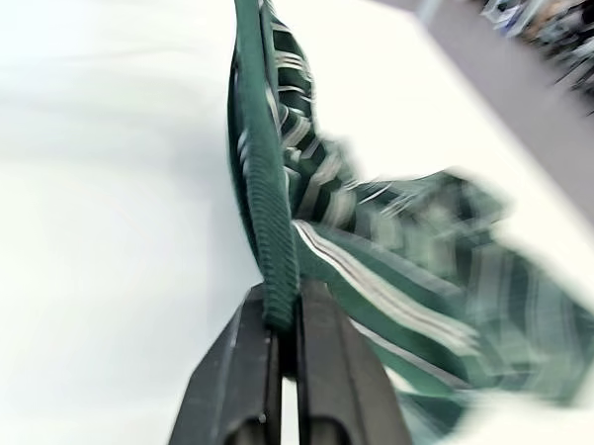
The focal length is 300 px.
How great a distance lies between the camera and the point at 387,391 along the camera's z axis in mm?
56

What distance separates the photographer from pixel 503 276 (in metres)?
0.28

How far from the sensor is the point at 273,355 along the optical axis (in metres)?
0.06

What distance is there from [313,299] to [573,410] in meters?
0.31

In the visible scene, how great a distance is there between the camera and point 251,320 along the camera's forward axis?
68 mm

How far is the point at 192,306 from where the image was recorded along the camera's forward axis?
0.20 metres

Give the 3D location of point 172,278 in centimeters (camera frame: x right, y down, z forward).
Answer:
(-8.8, 4.0, 21.1)

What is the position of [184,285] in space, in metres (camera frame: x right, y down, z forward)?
(-0.080, 0.045, 0.210)

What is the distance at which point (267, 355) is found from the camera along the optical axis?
0.197 feet

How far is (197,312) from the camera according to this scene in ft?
0.66

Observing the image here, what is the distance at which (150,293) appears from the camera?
0.659 ft

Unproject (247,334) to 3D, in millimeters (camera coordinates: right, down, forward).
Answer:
(-11, 25, 64)

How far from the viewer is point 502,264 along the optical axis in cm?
28.5
